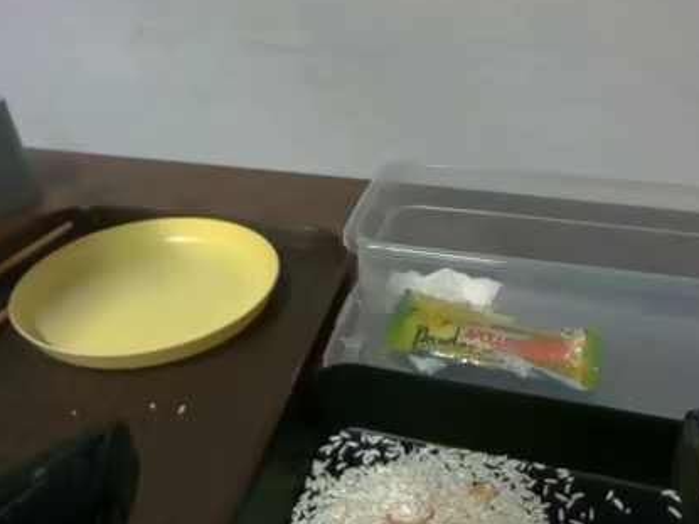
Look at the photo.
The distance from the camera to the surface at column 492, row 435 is 11 in.
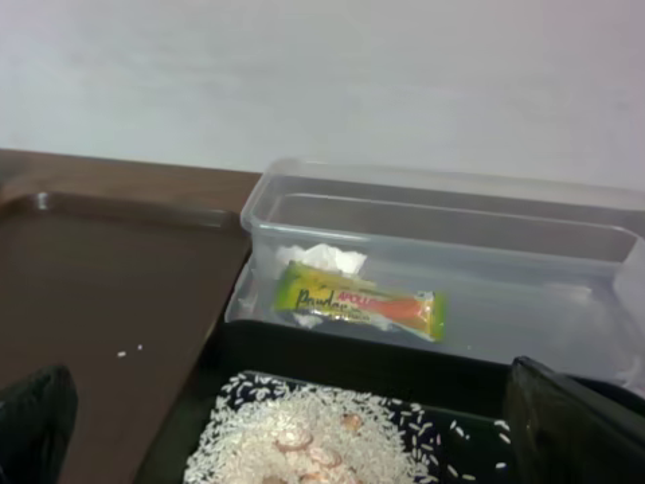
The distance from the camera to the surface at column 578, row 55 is 20 in.
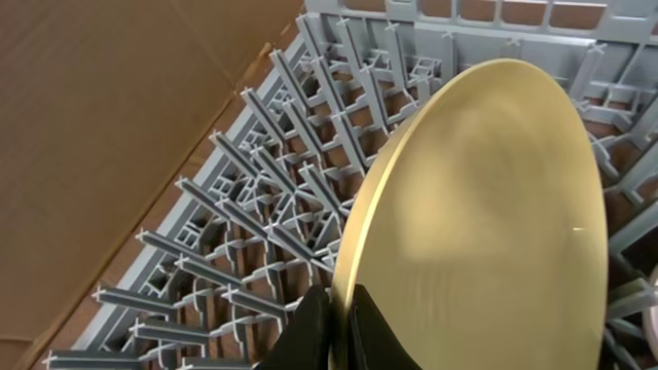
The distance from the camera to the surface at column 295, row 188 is 14 in.
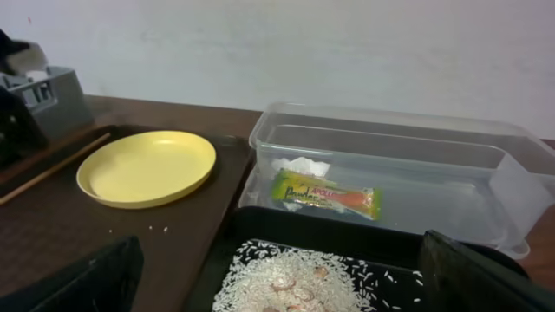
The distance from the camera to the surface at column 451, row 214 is 14 in.
